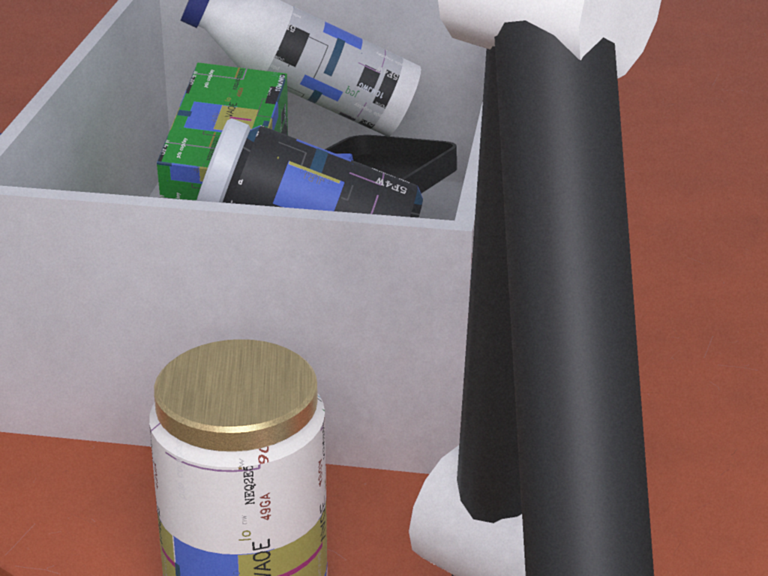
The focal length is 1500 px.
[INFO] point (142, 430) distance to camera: 93.1 cm
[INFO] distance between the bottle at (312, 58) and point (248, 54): 4.6 cm
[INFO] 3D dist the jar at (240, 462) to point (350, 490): 18.5 cm
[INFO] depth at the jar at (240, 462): 72.6 cm
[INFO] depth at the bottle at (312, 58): 108.8 cm
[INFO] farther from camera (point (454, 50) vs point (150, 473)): point (454, 50)
